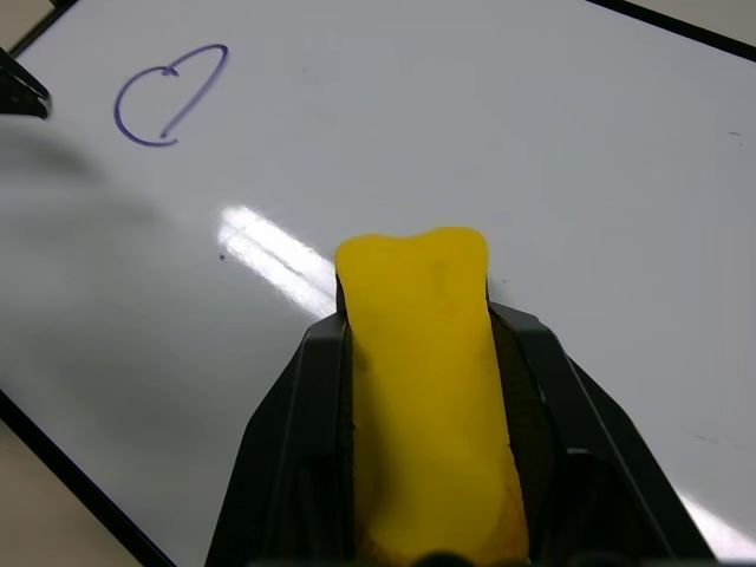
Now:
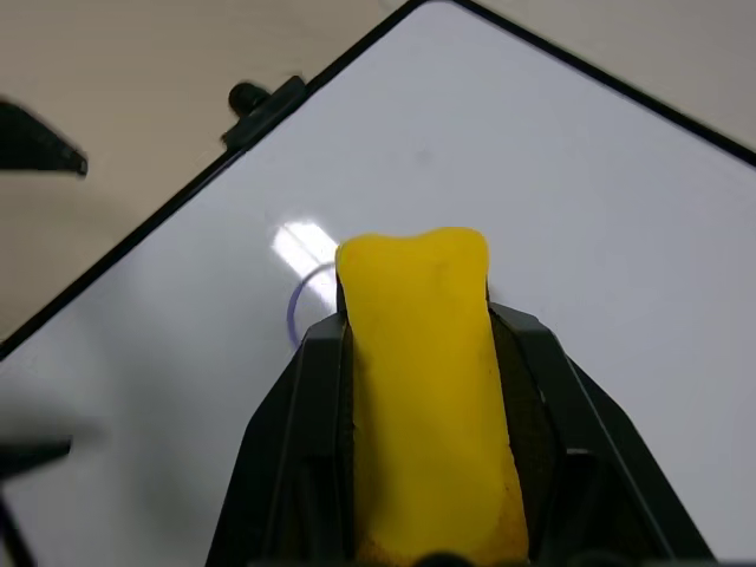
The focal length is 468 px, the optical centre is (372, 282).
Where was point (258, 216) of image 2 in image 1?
moved
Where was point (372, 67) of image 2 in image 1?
out of view
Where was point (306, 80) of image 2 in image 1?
out of view
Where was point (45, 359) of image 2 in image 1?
out of view
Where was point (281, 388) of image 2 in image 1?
on the gripper
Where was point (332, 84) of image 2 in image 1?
out of view
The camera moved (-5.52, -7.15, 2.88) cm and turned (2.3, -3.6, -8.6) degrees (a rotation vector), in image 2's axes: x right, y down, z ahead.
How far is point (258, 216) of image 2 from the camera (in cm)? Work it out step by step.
Same point in image 1: it moved, so can't triangulate
Estimated depth ≈ 13.8 cm
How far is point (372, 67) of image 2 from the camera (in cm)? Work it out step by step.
Same point in image 1: out of view, so can't triangulate
Estimated depth ≈ 15.2 cm
